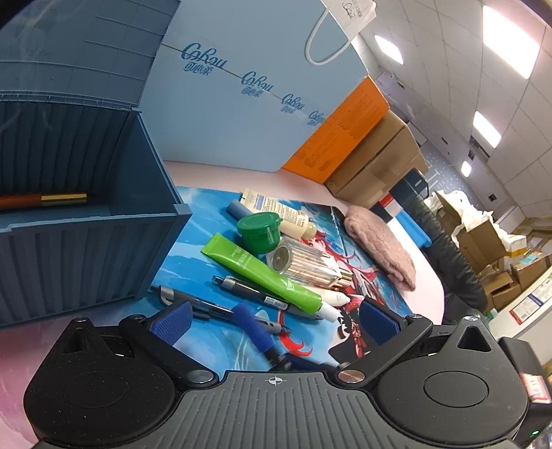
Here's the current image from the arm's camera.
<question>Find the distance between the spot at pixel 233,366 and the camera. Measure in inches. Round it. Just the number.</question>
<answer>7</answer>
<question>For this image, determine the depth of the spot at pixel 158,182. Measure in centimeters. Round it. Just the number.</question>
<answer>13</answer>
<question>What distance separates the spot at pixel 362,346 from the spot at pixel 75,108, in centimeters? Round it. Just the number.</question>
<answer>39</answer>
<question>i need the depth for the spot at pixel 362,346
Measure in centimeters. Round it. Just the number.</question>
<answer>31</answer>
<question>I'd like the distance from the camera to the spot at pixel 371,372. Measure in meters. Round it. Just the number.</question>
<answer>0.06</answer>
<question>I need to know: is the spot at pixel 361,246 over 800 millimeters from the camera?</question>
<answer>No</answer>
